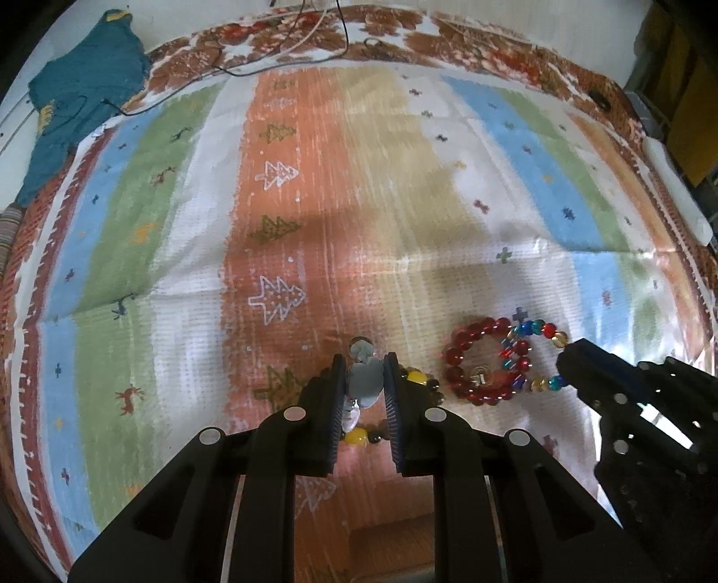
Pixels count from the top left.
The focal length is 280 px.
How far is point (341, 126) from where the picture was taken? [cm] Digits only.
27.3
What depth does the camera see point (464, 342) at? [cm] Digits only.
19.1
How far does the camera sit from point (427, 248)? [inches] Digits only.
8.5
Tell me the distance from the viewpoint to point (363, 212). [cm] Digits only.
22.7
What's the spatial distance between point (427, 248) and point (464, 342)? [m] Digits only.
0.079
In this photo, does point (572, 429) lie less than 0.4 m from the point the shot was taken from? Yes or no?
yes
